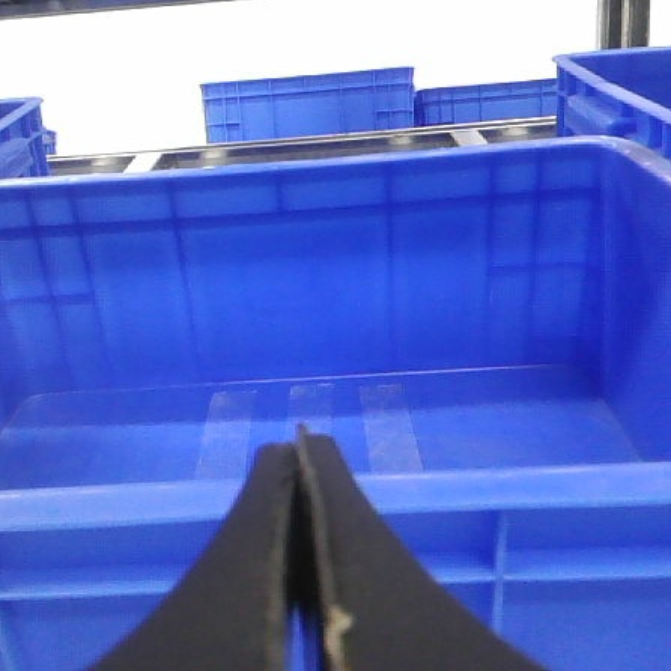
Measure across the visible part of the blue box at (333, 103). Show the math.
Actual size ≈ 41.6 cm
Endpoints: (205, 114), (412, 97)
Size in pixels = √((412 − 205)² + (114 − 97)²) = 208 px
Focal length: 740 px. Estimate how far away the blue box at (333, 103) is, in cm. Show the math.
Depth = focal length × actual size ÷ size in pixels = 740 × 41.6 ÷ 208 = 148.0 cm
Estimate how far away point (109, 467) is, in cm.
46.2
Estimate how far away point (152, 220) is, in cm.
48.2
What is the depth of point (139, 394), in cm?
52.9
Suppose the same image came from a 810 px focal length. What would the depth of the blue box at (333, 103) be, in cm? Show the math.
Depth = focal length × actual size ÷ size in pixels = 810 × 41.6 ÷ 208 = 162.0 cm
